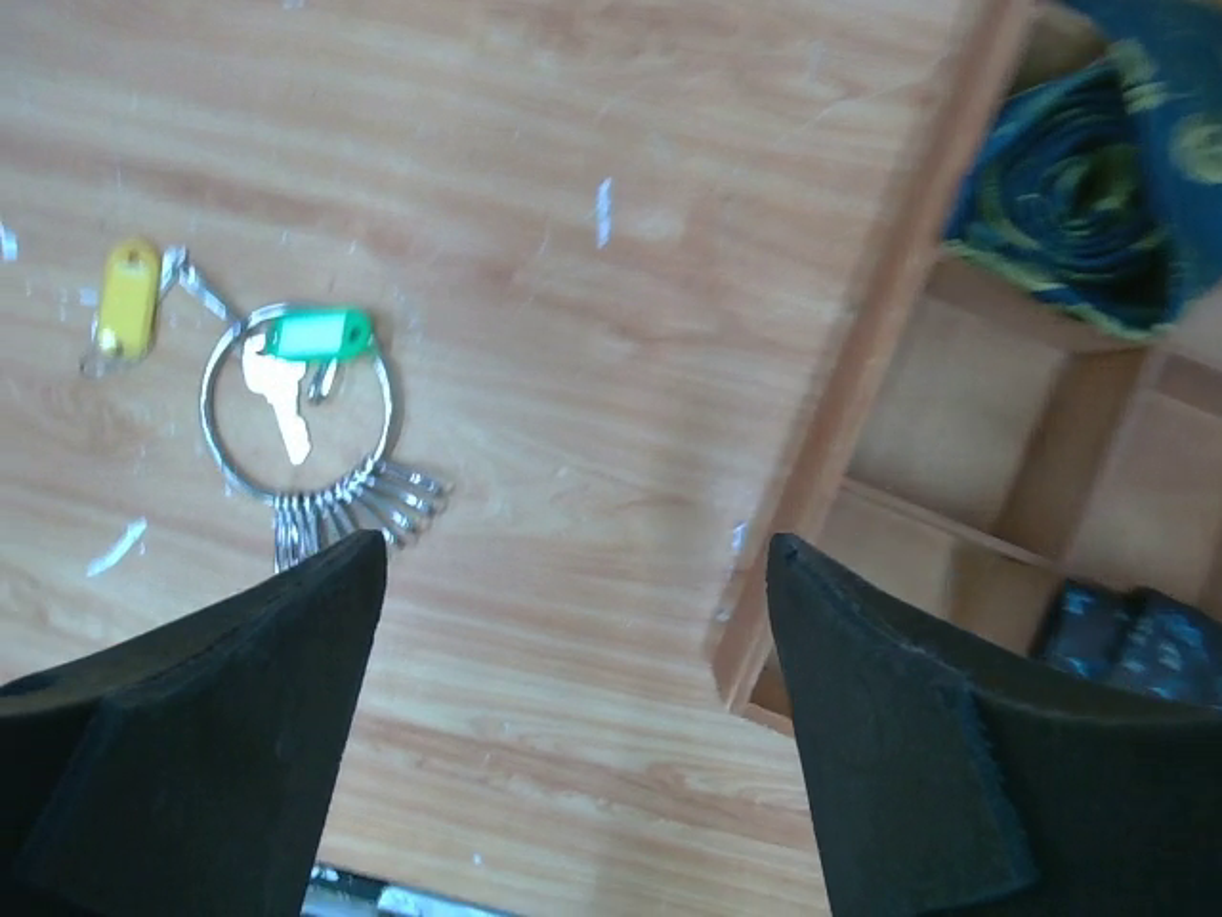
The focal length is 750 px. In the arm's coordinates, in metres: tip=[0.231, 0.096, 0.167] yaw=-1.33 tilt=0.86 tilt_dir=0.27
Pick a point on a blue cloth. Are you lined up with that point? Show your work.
Blue cloth: pixel (1089, 201)
Spot straight below the gripper: (600, 497)
Offset right in the picture ~ 0.174 m
Offset up in the picture ~ 0.109 m
Picture right, in the arm's axes = (cos(yaw), sin(yaw)) = (cos(-1.33), sin(-1.33)) = (0.238, -0.971)
Picture up, in the arm's axes = (-sin(yaw), cos(yaw)) = (0.971, 0.238)
Move = offset right * picture right + offset up * picture up = 0.174 * (0.238, -0.971) + 0.109 * (0.971, 0.238) = (0.147, -0.143) m
New position = tip + move = (0.231, 0.096) + (0.147, -0.143) = (0.378, -0.047) m
Distance to move = sqrt(0.147**2 + (-0.143)**2) = 0.205 m
Lined up (within 0.02 m)? 0.205 >= 0.02, so no
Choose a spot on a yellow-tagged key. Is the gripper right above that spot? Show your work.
Yellow-tagged key: pixel (134, 266)
Spot straight below the gripper: (600, 497)
Offset right in the picture ~ -0.195 m
Offset up in the picture ~ 0.096 m
Picture right, in the arm's axes = (cos(yaw), sin(yaw)) = (cos(-1.33), sin(-1.33)) = (0.238, -0.971)
Picture up, in the arm's axes = (-sin(yaw), cos(yaw)) = (0.971, 0.238)
Move = offset right * picture right + offset up * picture up = -0.195 * (0.238, -0.971) + 0.096 * (0.971, 0.238) = (0.047, 0.212) m
New position = tip + move = (0.231, 0.096) + (0.047, 0.212) = (0.278, 0.308) m
Distance to move = sqrt(0.047**2 + 0.212**2) = 0.217 m
Lined up (within 0.02 m)? 0.217 >= 0.02, so no
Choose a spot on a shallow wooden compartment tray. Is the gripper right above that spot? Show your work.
Shallow wooden compartment tray: pixel (999, 449)
Spot straight below the gripper: (600, 497)
Offset right in the picture ~ 0.160 m
Offset up in the picture ~ 0.020 m
Picture right, in the arm's axes = (cos(yaw), sin(yaw)) = (cos(-1.33), sin(-1.33)) = (0.238, -0.971)
Picture up, in the arm's axes = (-sin(yaw), cos(yaw)) = (0.971, 0.238)
Move = offset right * picture right + offset up * picture up = 0.160 * (0.238, -0.971) + 0.020 * (0.971, 0.238) = (0.057, -0.151) m
New position = tip + move = (0.231, 0.096) + (0.057, -0.151) = (0.288, -0.055) m
Distance to move = sqrt(0.057**2 + (-0.151)**2) = 0.161 m
Lined up (within 0.02 m)? 0.161 >= 0.02, so no
